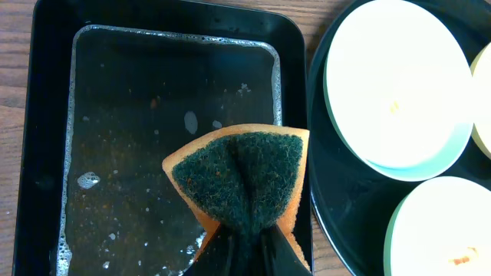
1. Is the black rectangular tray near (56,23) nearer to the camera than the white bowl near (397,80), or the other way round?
black rectangular tray
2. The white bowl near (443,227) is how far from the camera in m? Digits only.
0.251
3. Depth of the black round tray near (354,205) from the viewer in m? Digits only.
0.239
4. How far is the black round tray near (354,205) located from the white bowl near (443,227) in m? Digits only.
0.100
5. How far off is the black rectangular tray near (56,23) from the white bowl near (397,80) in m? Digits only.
0.310
